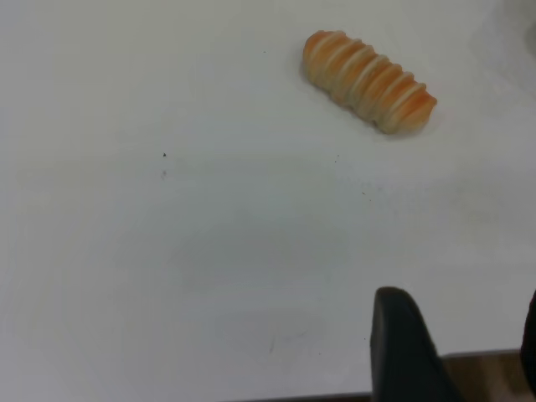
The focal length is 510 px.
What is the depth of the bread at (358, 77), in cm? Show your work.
True size ~ 14.6 cm
Opposite edges: (306, 42), (426, 123)
Apparent size = sqrt((426 - 306)**2 + (123 - 42)**2) = 145 px
Depth = focal length * true size / apparent size = 510 * 14.6 / 145 = 51.4 cm
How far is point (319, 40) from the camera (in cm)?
52.1
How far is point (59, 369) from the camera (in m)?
0.41
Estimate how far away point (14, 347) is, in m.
0.42
